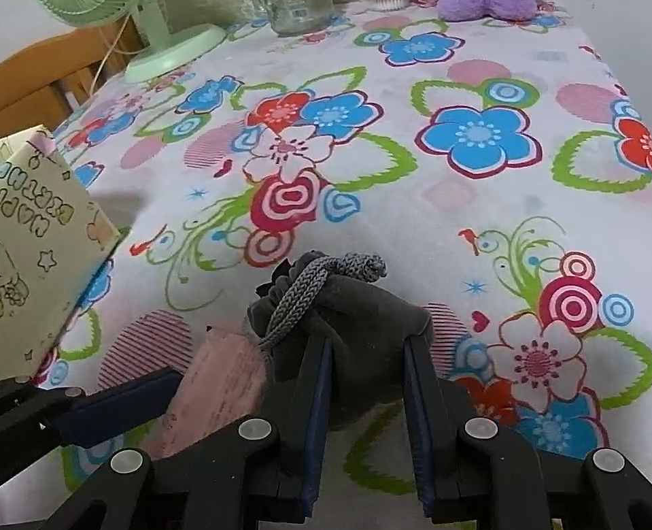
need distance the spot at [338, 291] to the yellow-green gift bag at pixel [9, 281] About 18.5 centimeters, straight-line.
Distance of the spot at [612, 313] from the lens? Looks like 14.6 centimeters.
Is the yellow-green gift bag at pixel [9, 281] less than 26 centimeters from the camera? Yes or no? yes
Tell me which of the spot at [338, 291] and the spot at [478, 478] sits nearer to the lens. The spot at [478, 478] sits closer.
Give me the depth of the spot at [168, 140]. 35.3 centimeters or so.
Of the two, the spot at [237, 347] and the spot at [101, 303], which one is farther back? Looks like the spot at [101, 303].
